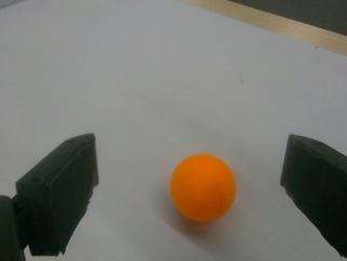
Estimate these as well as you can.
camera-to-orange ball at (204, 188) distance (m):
0.135
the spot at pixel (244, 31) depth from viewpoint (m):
0.310
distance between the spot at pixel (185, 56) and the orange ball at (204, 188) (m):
0.180
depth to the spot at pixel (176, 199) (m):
0.140
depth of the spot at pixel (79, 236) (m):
0.149
